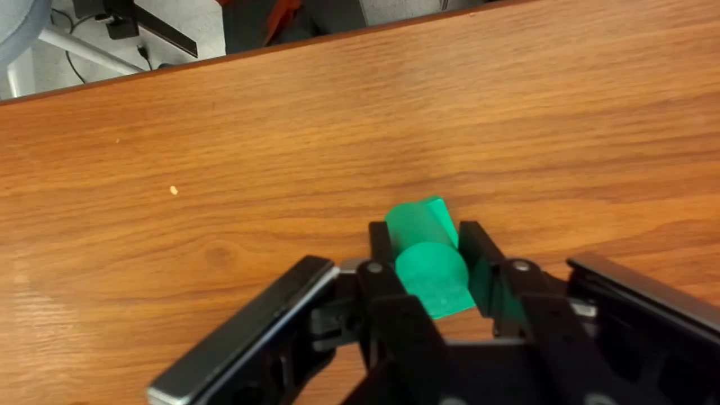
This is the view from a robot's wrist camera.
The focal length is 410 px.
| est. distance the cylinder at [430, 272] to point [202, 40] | 38.4 inches. |
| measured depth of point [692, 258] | 9.0 inches. |
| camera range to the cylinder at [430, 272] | 5.9 inches. |
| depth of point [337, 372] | 10.4 inches. |
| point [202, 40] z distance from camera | 37.4 inches. |
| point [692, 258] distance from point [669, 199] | 1.4 inches. |
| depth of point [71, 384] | 11.3 inches. |
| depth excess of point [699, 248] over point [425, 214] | 1.7 inches. |
